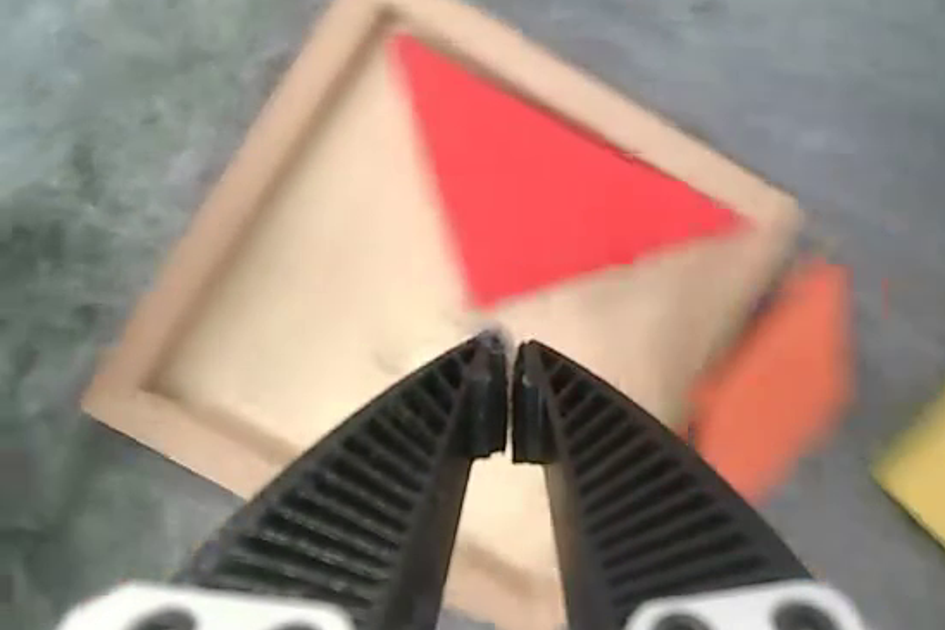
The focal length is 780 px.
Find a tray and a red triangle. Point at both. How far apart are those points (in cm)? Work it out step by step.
Tray: pixel (259, 168), depth ≈ 18.4 cm
Red triangle: pixel (531, 194), depth ≈ 18.6 cm
Gap in the image plane ≈ 6.4 cm
Depth gap = 18.6 - 18.4 = 0.2 cm
Straight-line distance = √(gap in the image plane² + depth gap²) = √(6.4² + 0.2²) = 6.4 cm
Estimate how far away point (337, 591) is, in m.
0.079
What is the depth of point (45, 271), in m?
0.186
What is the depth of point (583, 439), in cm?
10.6
